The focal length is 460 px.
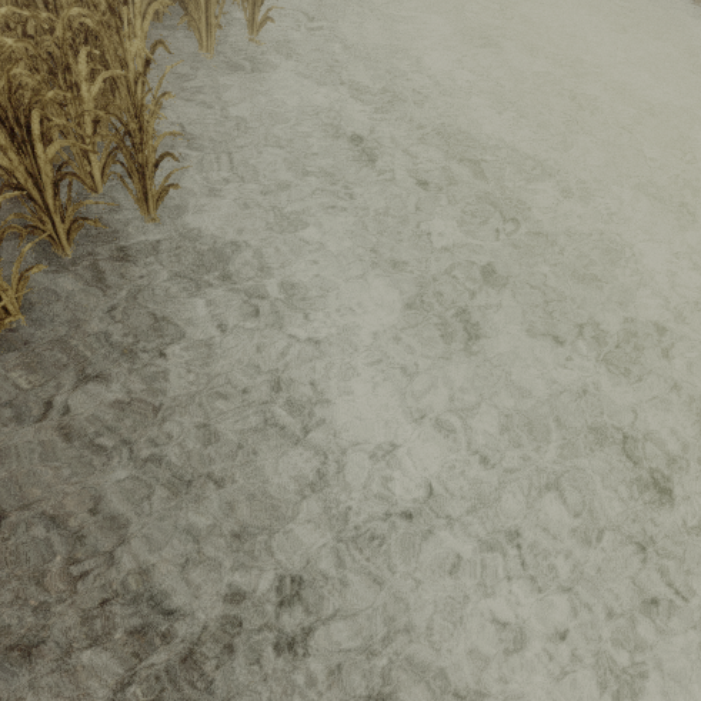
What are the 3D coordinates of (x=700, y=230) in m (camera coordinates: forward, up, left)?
(7.43, 2.05, -5.97)

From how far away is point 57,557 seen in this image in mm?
3174

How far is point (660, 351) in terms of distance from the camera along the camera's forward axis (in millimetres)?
5585

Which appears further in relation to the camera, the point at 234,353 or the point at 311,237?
the point at 311,237

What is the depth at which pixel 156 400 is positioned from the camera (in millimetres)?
3865

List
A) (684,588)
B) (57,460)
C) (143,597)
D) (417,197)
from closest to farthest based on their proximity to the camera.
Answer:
1. (143,597)
2. (57,460)
3. (684,588)
4. (417,197)

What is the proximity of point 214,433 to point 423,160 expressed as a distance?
4.89 metres

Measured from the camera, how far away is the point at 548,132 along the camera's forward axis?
7.93 m

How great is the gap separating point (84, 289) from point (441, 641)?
13.7 feet

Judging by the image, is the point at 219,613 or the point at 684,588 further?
the point at 684,588

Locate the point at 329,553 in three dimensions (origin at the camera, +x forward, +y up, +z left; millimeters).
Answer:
(3537, -1543, 155)

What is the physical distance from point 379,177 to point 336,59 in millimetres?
2870

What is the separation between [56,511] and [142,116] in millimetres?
3084

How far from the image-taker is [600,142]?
823 cm

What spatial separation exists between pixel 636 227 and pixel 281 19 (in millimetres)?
6784

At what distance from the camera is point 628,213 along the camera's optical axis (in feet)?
23.5

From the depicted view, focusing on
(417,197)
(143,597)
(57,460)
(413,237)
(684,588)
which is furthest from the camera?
(417,197)

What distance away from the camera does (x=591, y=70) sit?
393 inches

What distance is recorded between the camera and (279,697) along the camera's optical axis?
3029mm

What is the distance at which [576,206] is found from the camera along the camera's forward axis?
22.6 feet

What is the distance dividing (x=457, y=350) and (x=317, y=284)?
1.66 meters

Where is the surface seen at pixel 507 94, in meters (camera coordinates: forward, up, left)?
(8.28, 4.79, -2.94)
